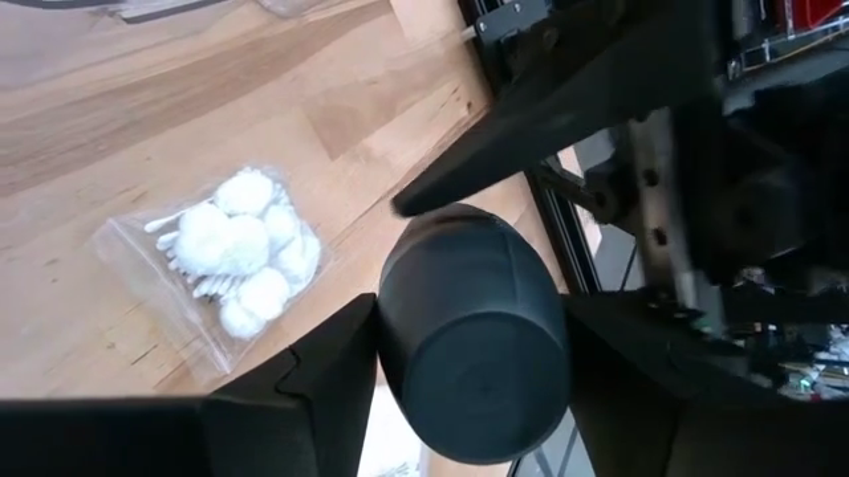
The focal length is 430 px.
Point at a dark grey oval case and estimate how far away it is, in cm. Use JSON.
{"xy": [472, 346], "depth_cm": 7.5}
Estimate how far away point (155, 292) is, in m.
0.223
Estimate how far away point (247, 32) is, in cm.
27.5
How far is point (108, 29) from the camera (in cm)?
21.6
